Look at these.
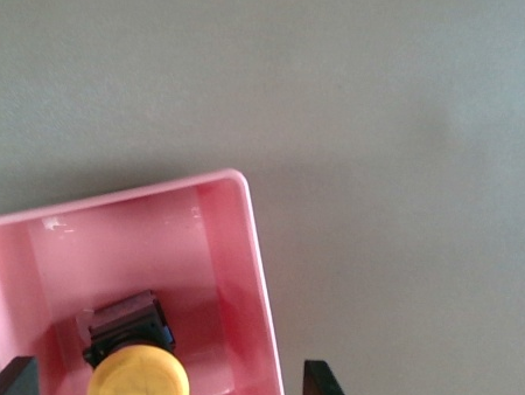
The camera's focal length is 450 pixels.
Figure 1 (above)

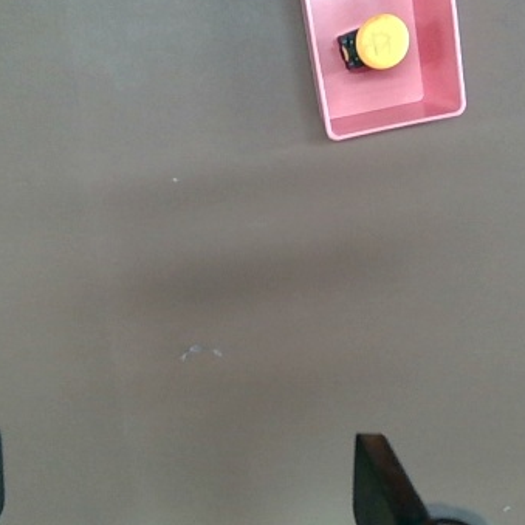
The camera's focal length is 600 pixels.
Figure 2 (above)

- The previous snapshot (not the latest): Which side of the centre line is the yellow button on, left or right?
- left
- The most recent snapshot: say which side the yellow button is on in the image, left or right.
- right
